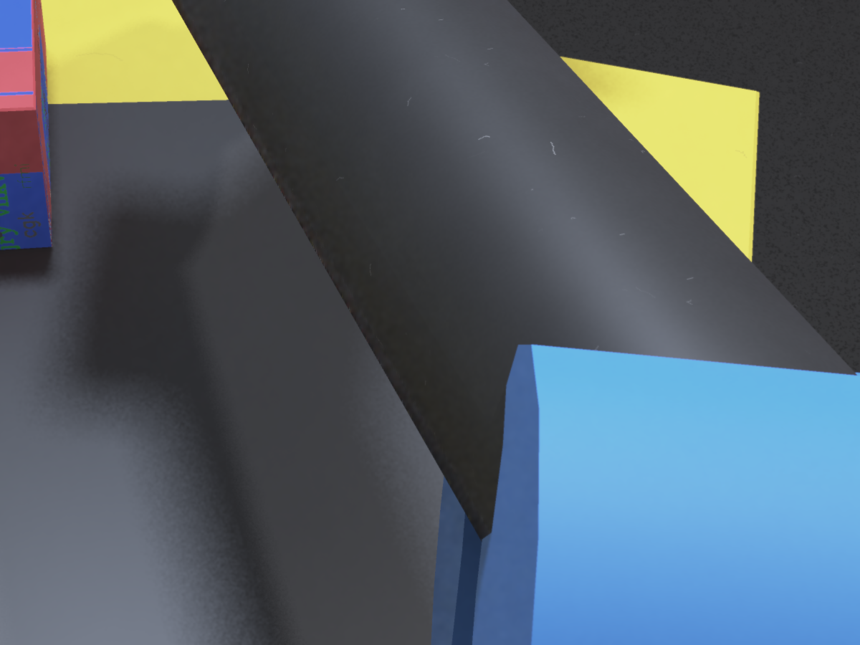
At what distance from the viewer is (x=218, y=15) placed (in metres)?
0.388

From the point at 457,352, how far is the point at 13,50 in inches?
15.72

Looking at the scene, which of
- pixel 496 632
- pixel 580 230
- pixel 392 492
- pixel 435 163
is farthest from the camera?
pixel 392 492

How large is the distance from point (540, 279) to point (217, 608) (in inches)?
12.92

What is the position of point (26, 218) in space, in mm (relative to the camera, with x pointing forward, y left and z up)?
(649, 157, 40)

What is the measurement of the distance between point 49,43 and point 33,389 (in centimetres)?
19.5

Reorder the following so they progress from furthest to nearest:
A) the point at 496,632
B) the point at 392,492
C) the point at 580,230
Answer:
1. the point at 392,492
2. the point at 580,230
3. the point at 496,632

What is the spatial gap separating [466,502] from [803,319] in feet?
0.208

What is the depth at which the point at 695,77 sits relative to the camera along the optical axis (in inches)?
83.39

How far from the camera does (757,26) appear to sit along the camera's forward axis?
2196mm

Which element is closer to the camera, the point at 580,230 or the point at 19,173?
the point at 580,230

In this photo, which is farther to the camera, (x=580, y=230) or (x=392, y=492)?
(x=392, y=492)

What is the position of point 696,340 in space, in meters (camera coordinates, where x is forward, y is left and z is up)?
(0.250, -0.040, -0.003)

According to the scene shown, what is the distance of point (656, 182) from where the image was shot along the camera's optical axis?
0.293 meters

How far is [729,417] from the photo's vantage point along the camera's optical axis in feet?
0.713

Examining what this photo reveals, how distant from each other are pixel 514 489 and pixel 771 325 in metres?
0.052

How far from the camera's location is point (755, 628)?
0.657ft

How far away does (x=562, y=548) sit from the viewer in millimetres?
201

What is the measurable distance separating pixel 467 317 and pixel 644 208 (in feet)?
0.114

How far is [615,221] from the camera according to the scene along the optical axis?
276mm

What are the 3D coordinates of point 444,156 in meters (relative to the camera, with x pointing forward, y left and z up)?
(0.301, -0.003, 0.030)

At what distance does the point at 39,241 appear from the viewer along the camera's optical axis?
66.0 cm
